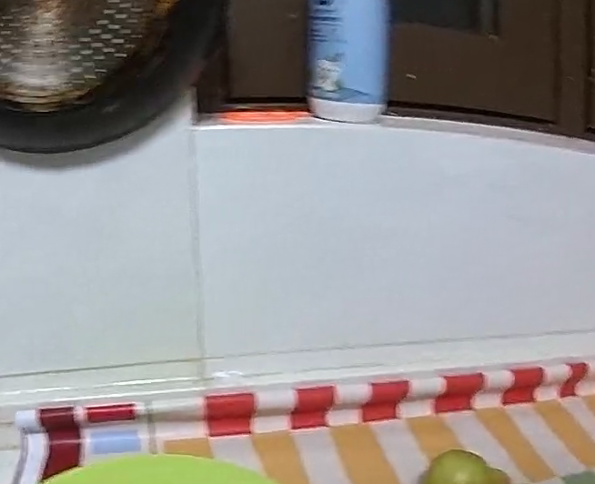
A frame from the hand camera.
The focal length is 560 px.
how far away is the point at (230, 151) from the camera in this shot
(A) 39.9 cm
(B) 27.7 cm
(A) 39.9 cm
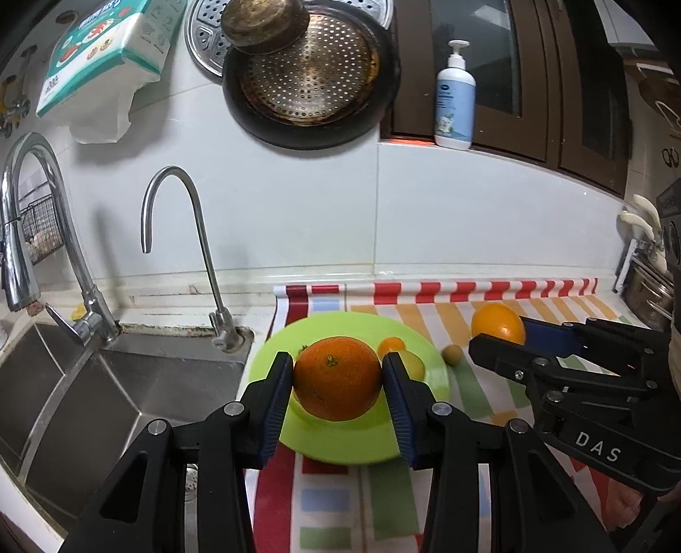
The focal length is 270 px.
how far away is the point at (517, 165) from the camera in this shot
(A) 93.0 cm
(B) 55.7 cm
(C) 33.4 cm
(C) 33.4 cm
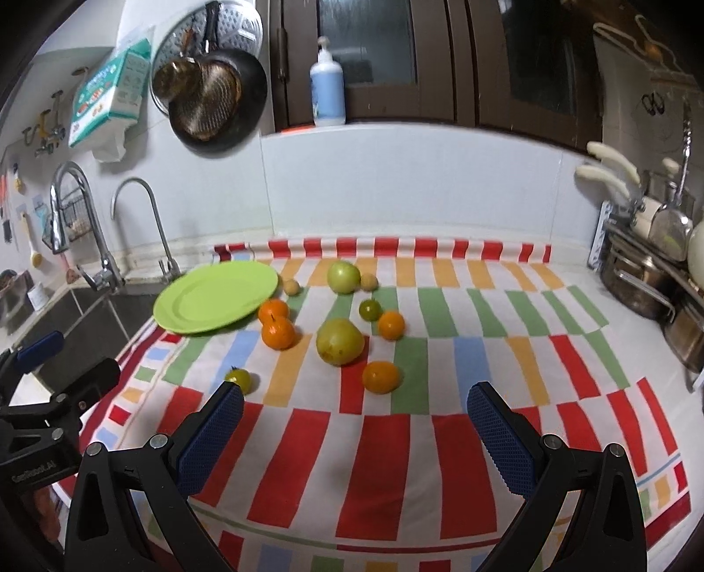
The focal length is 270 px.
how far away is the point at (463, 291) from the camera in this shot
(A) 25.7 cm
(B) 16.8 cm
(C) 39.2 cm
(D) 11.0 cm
(C) 39.2 cm
